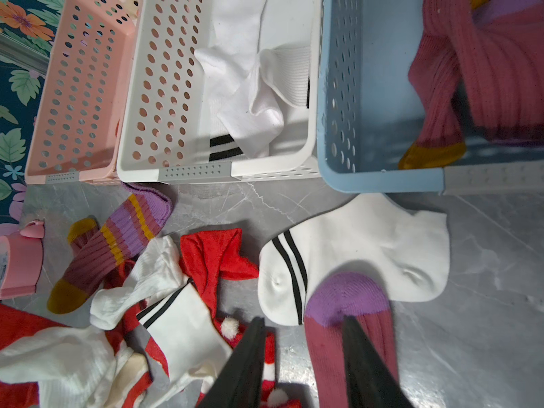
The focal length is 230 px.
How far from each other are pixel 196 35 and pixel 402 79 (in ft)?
0.89

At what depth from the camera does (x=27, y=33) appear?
55.5cm

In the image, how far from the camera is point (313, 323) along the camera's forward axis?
18.8 centimetres

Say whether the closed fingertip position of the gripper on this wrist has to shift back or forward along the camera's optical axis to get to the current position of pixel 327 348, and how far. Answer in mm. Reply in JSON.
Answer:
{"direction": "forward", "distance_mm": 89}

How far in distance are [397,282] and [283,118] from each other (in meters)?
0.19

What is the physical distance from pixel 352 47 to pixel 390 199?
0.13m

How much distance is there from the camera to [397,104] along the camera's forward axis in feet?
0.63

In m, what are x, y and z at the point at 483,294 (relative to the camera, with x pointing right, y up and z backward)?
(0.152, -0.061, -0.149)

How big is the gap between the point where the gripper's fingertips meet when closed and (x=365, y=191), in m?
0.07

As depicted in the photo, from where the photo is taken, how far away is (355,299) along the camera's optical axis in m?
0.18

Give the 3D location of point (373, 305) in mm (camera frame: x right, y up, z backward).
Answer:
(82, -75, -176)

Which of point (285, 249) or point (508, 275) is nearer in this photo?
point (508, 275)

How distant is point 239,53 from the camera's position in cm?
29.1

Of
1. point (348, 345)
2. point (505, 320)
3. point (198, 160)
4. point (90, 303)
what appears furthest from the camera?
point (90, 303)

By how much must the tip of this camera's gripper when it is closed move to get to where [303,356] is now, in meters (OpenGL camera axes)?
(0.019, -0.082, -0.116)

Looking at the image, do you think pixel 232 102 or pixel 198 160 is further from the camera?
pixel 198 160

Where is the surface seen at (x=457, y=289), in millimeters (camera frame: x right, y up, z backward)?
(139, -60, -157)

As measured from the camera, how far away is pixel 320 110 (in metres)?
0.14

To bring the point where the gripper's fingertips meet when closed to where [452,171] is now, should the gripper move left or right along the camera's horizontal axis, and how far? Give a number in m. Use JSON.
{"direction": "right", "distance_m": 0.075}

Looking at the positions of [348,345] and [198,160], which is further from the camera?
[198,160]

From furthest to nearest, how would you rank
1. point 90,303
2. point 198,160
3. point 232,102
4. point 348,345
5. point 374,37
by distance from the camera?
point 90,303, point 198,160, point 232,102, point 374,37, point 348,345

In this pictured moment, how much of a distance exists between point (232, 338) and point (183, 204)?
0.17 m

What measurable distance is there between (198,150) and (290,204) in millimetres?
151

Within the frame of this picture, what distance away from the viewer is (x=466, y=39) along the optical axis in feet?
0.39

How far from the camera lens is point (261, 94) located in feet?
0.72

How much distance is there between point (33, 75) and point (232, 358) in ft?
2.84

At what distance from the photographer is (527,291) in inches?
5.40
